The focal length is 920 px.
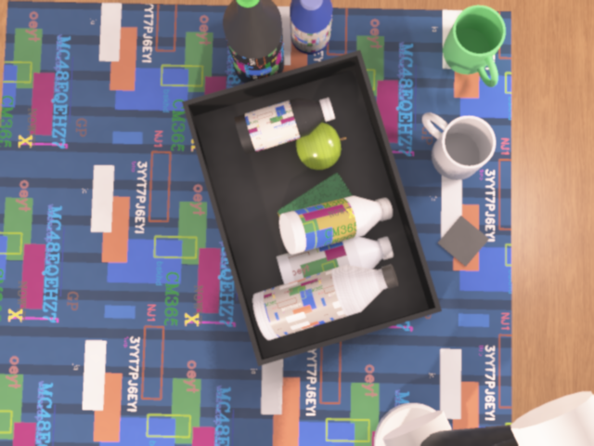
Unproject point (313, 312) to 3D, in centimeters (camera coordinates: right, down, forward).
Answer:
(2.1, 11.7, 120.5)

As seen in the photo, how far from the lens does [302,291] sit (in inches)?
47.62

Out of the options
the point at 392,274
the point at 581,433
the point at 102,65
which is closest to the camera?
the point at 581,433

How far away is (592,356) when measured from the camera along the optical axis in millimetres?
2097

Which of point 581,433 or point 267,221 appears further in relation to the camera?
point 267,221

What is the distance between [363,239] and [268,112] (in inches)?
8.60

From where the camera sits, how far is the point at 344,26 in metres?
1.37

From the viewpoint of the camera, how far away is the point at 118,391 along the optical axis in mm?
1317

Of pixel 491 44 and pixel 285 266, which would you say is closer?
pixel 285 266

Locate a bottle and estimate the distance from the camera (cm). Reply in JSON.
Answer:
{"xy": [281, 123], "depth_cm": 125.1}

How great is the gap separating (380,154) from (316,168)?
0.344 ft

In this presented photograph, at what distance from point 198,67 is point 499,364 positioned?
61.6 centimetres

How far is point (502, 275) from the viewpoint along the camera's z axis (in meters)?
1.33

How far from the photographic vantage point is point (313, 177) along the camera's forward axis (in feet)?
4.42

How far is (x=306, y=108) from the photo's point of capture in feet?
4.12

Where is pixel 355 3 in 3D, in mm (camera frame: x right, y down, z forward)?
(138, -520, 2189)

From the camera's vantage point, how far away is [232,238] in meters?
1.34

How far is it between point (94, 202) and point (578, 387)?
125.9 centimetres
